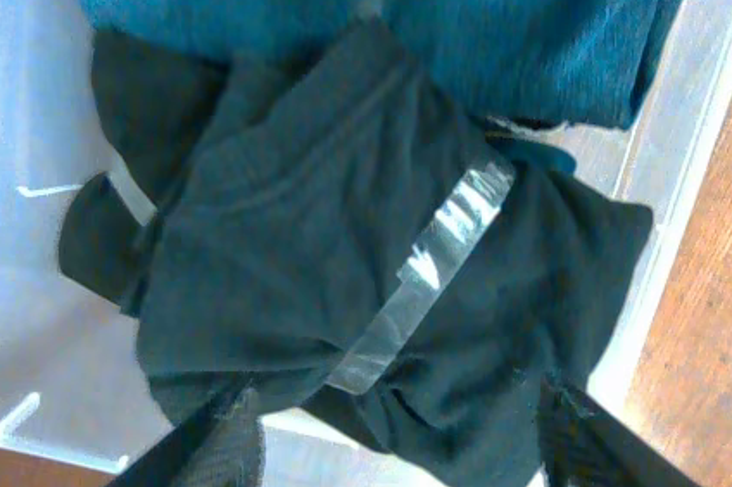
**What direction, left or right, puts the gripper in line with the black garment @ (327, 164)?**
left

**Give the horizontal offset in the image from the fingertips to the container @ (31, 377). In centimetres, please. Just the number. Use signs: + is right.**
-17.5

**Along the tool's pointing axis, how far past the tip is the black garment @ (327, 164)? In centimetres, please. Just the number.**
10.0

**Say the depth of the container @ (31, 377). In centimetres, please. Just the number.**
26.2

**wrist cam: the black garment @ (327, 164) above or below the jaws' center line, how far
In centimetres, please. Just the number. Count up as positive.**
0.4

